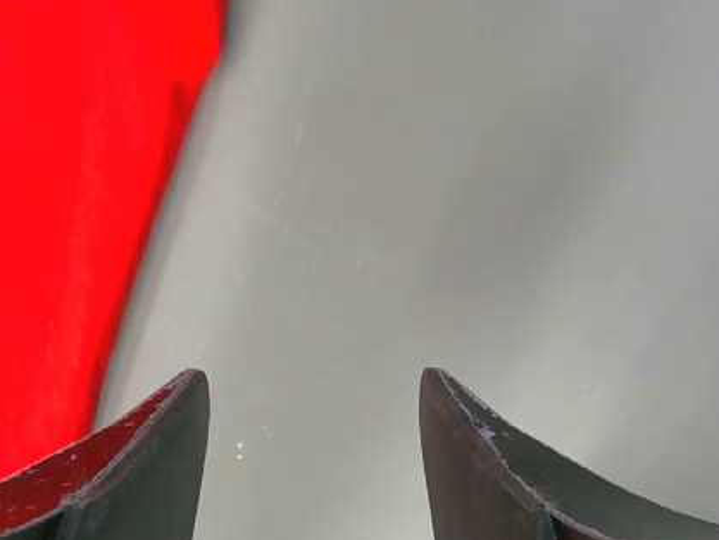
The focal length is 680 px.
[request] Tell me which of the spot at pixel <168, 449> and the spot at pixel <168, 12> is more distant from the lens.
[reply] the spot at pixel <168, 12>
[request] How far into the scene is the spot at pixel <340, 287>, counting from the camera?
[reply] approx. 26.1 cm
[request] Estimate depth: the spot at pixel <219, 271>.
[reply] approx. 27.2 cm
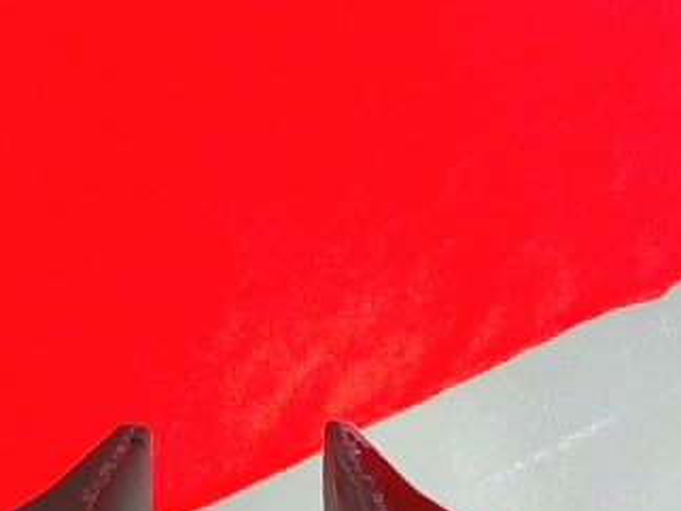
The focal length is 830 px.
[request] Tell me which of the spot at pixel <15, 374> and the spot at pixel <262, 486> is more distant from the lens.
[reply] the spot at pixel <262, 486>
[request] How far into the scene is the spot at pixel <143, 505>, counting from the camera?
[reply] approx. 12.7 cm
[request] Estimate depth: the spot at pixel <605, 361>.
[reply] approx. 25.4 cm
